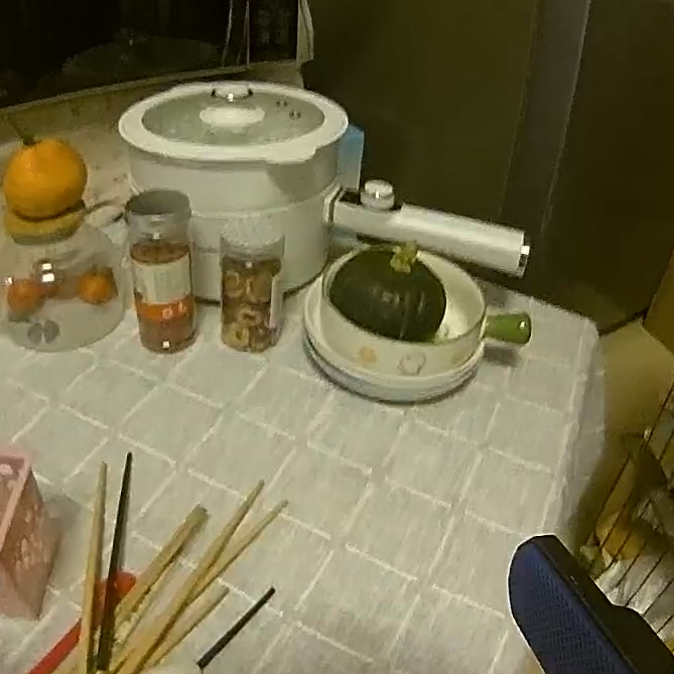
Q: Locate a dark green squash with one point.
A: [387, 293]
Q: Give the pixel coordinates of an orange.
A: [45, 174]
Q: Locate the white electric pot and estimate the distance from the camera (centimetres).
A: [240, 169], 53.9 cm
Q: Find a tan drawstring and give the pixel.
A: not found
